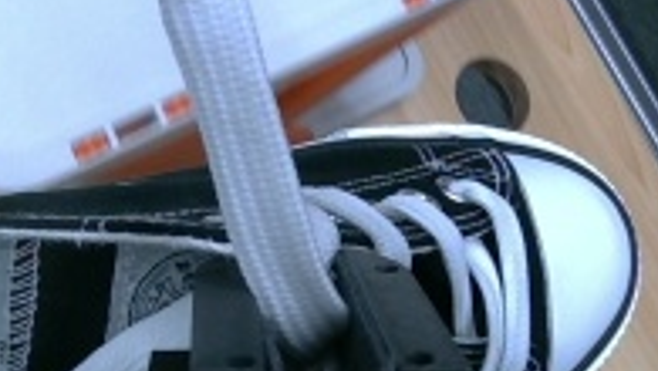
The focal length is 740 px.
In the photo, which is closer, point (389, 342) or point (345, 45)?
point (389, 342)

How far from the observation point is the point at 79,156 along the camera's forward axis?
7.13 inches

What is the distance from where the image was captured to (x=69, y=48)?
189mm

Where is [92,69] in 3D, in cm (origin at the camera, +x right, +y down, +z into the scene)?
(-6.2, -3.1, 19.0)

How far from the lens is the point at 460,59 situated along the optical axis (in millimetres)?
450

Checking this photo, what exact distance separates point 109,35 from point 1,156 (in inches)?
1.74

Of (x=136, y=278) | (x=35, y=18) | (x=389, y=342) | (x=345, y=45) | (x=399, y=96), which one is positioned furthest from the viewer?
(x=399, y=96)

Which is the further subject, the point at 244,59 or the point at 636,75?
the point at 636,75

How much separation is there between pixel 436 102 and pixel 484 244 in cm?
30.0

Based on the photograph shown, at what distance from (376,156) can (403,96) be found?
28.6cm

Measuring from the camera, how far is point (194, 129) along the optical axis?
0.666ft

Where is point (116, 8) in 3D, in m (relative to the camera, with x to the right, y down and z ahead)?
(-0.058, -0.048, 0.197)

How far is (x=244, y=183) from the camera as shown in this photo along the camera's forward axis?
8.8 cm

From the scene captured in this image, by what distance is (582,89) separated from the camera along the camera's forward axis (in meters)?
0.476

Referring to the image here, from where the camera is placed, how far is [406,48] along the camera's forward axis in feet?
1.408

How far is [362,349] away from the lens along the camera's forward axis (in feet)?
0.279

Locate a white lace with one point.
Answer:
(241, 106)

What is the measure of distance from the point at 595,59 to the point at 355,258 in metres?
0.421
